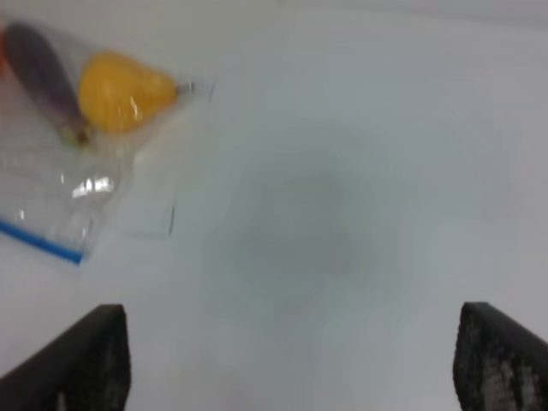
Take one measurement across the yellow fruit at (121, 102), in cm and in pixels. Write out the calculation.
Real size: about 7.3 cm
Edge pixels: (108, 132), (139, 64)
Size in the image = sqrt((139 - 108)^2 + (132 - 64)^2) = 75 px
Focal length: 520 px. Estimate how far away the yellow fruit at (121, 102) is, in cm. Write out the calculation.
Depth = focal length * real size / size in the image = 520 * 7.3 / 75 = 50.6 cm
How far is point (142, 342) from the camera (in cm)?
39.2
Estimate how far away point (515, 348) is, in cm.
9.3
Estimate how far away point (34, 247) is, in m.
0.439
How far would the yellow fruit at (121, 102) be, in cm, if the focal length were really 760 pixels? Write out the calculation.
Depth = focal length * real size / size in the image = 760 * 7.3 / 75 = 74.0 cm
